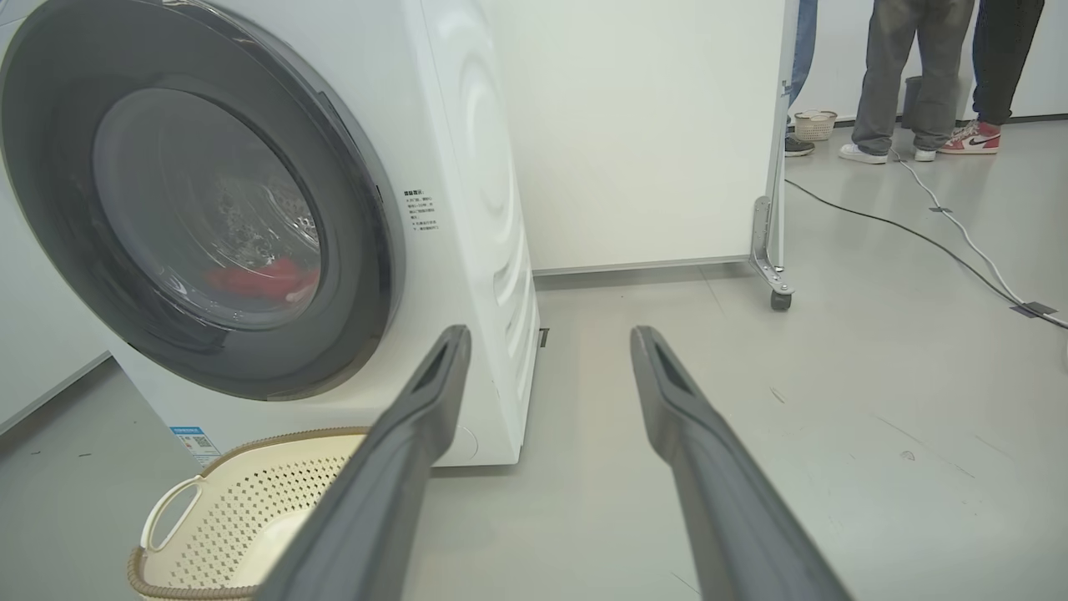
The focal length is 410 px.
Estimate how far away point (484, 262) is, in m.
0.534
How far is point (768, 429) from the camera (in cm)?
69.4
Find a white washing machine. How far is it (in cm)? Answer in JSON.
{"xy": [261, 174], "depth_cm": 48.9}
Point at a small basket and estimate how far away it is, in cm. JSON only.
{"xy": [261, 487], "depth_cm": 62.2}
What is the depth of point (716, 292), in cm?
110.2
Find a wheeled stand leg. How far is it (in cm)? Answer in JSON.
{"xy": [773, 274], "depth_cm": 102.3}
